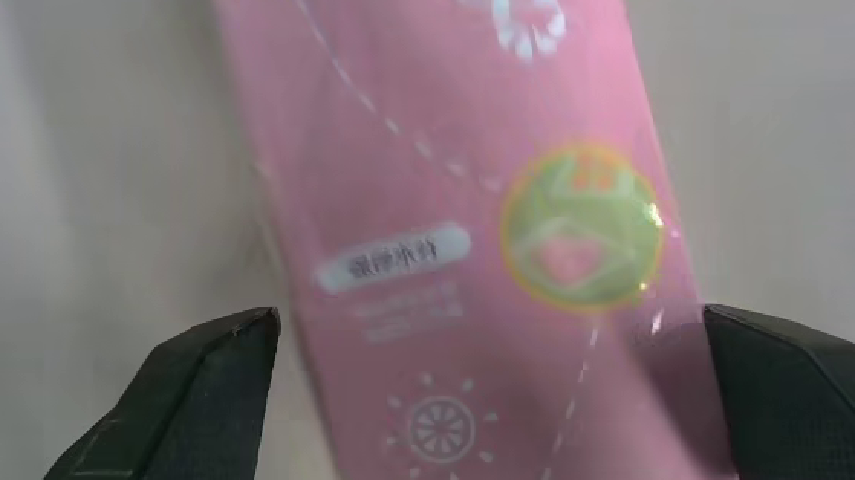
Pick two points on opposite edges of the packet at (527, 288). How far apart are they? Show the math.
Actual span: about 5.9 cm
Edges: (301, 347), (686, 248)
Span in pixels = sqrt((686 - 301)^2 + (347 - 248)^2) = 398 px
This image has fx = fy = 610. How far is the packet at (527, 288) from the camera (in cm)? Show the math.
Depth = focal length * actual span / span in pixels = 610 * 5.9 / 398 = 9.0 cm
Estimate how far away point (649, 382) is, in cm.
8.9
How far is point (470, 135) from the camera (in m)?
0.087
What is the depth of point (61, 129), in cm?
11.4
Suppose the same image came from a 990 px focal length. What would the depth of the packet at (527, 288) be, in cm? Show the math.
Depth = focal length * actual span / span in pixels = 990 * 5.9 / 398 = 14.7 cm
